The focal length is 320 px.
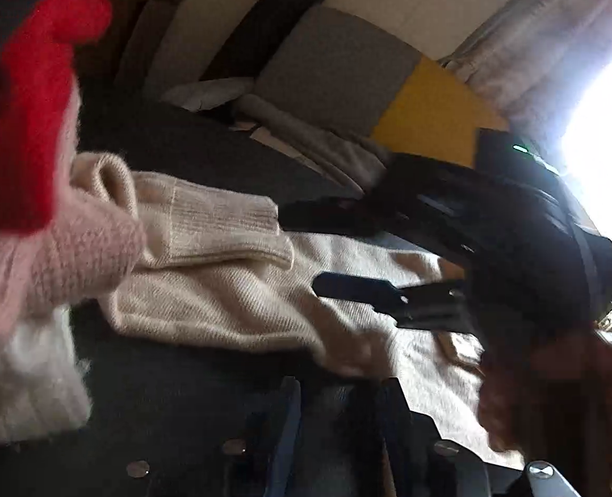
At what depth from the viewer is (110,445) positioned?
9.6 centimetres

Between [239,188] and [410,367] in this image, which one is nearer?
[410,367]

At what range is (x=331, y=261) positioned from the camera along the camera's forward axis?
26.1 centimetres

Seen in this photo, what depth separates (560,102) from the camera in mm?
803

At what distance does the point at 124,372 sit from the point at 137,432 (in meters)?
0.029

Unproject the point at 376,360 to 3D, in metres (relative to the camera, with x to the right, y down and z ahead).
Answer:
(0.043, 0.069, 0.188)

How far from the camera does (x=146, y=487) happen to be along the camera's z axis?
5.5 centimetres

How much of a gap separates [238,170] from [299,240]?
131mm

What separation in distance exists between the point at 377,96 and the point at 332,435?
936mm

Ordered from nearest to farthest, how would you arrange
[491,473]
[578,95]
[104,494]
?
[491,473] < [104,494] < [578,95]

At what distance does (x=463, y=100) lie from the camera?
2.884 ft

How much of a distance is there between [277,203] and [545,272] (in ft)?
0.854

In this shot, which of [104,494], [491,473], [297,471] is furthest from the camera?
[297,471]

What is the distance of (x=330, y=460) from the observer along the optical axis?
138 millimetres

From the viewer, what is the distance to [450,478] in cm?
5.5

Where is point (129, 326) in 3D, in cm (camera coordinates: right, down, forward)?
(-8.6, 3.4, 13.7)

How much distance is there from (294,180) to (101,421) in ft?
1.090

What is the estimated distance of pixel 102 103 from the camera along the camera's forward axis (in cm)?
31.3

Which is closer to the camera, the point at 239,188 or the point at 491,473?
the point at 491,473

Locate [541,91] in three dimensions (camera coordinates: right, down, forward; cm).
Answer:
(78.6, -59.7, 81.5)

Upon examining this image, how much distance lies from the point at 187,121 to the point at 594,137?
5.051ft

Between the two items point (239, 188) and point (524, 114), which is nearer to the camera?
point (239, 188)

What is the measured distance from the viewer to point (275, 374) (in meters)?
0.167
